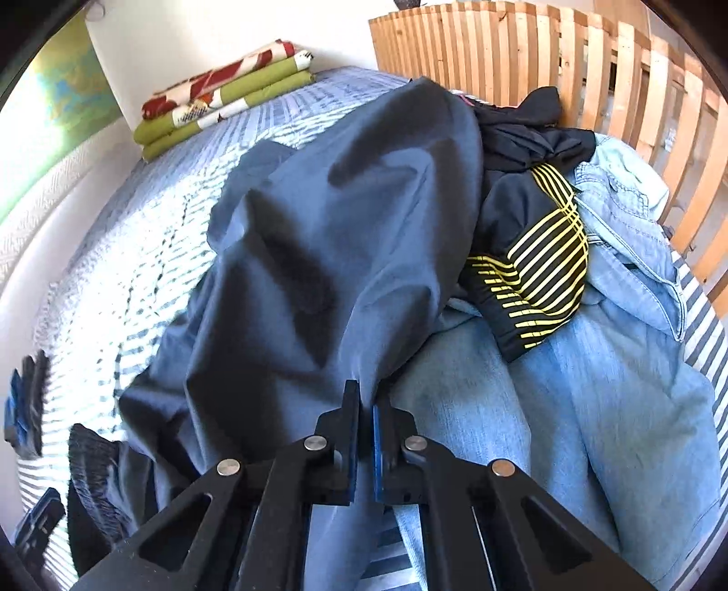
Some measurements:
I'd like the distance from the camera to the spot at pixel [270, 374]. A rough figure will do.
17 cm
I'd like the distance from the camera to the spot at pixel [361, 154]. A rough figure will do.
17 cm
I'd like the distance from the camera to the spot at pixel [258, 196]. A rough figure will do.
20 cm
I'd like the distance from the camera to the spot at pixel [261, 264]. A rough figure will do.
17 cm
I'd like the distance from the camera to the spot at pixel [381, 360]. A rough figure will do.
12 cm
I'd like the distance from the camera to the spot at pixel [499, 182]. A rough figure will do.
16 cm
